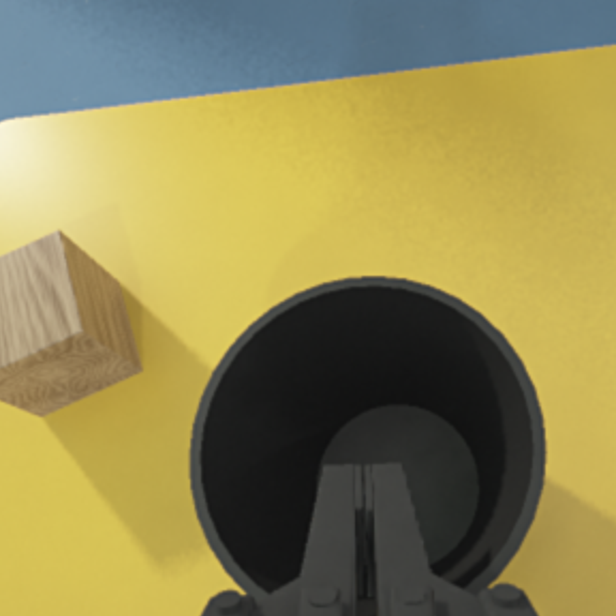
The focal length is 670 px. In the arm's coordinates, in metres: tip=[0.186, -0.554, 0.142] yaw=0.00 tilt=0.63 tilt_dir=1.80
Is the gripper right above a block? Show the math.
Block: at (41, 326)
Spot straight below the gripper: (397, 529)
Offset right in the image ≈ -0.116 m
Offset up in the image ≈ 0.069 m
Image right, in the arm's axes = (cos(yaw), sin(yaw)) = (cos(0.00), sin(0.00)) = (1.000, 0.000)
Image up, in the arm's axes = (-sin(yaw), cos(yaw)) = (0.000, 1.000)
Move = offset right × image right + offset up × image up = -0.116 × (1.000, 0.000) + 0.069 × (0.000, 1.000) = (-0.116, 0.069) m
Goal = tip + move = (0.186, -0.554) + (-0.116, 0.069) = (0.070, -0.485) m
Length of the move = √((-0.116)² + 0.069²) = 0.135 m
Lined up (within 0.02 m)? 0.135 ≥ 0.02, so no
